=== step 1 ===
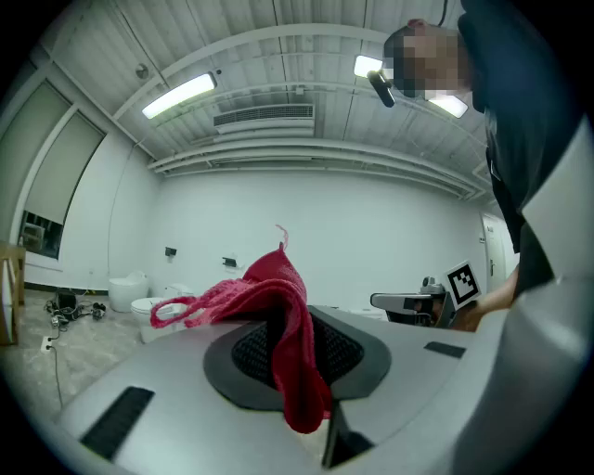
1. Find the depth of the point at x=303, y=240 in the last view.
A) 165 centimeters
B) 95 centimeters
A) 165 centimeters
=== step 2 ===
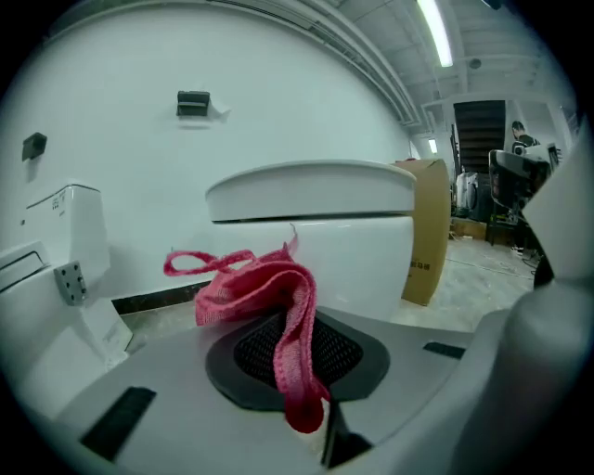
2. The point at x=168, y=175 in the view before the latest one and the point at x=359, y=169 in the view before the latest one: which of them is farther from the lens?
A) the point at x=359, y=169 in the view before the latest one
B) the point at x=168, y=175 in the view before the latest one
B) the point at x=168, y=175 in the view before the latest one
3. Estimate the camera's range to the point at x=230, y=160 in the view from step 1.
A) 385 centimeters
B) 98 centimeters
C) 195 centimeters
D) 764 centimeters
C) 195 centimeters
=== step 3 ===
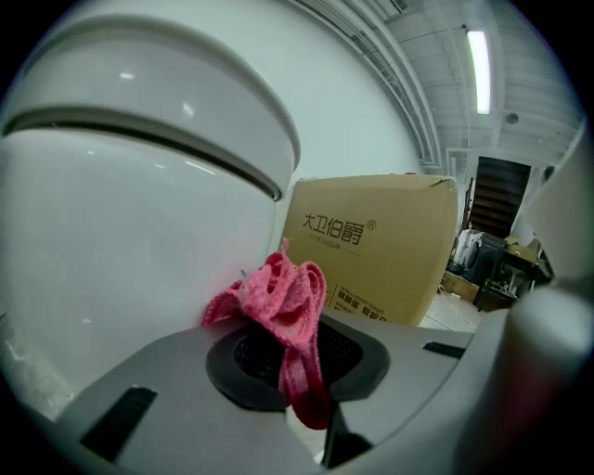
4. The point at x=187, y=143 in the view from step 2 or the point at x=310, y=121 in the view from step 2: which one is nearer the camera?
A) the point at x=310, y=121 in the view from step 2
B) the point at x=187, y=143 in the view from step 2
B) the point at x=187, y=143 in the view from step 2
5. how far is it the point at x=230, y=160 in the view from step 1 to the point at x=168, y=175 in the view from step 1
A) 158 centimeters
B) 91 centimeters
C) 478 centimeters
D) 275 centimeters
A) 158 centimeters
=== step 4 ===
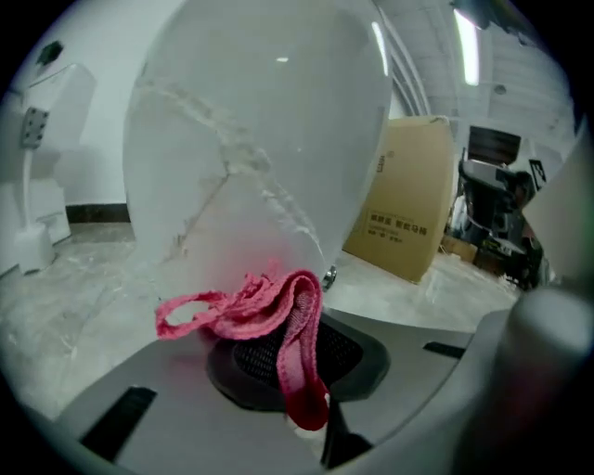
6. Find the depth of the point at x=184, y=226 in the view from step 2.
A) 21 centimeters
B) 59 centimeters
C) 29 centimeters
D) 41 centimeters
B) 59 centimeters
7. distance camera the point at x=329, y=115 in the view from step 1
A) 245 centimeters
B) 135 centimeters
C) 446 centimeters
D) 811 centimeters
B) 135 centimeters
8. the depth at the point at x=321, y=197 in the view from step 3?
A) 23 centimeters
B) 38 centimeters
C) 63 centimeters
C) 63 centimeters
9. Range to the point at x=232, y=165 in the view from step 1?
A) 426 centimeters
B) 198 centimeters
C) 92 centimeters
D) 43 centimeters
B) 198 centimeters
